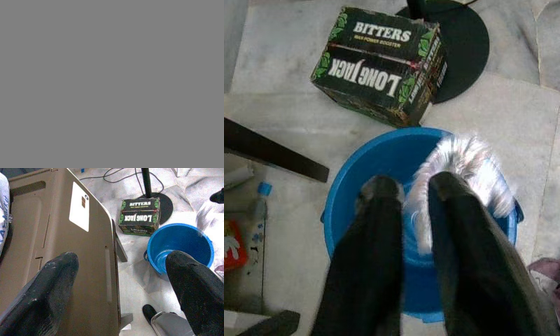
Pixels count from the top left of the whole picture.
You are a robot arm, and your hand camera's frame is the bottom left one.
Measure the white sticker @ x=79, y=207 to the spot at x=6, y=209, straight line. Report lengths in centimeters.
12.5 centimeters

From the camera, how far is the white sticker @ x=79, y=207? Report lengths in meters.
0.273 meters

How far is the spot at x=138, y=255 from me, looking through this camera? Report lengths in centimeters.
89.2 centimeters

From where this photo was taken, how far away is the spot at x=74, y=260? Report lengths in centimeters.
9.4 centimeters

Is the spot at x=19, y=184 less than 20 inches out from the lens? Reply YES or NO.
YES

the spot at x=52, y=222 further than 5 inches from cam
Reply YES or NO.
YES

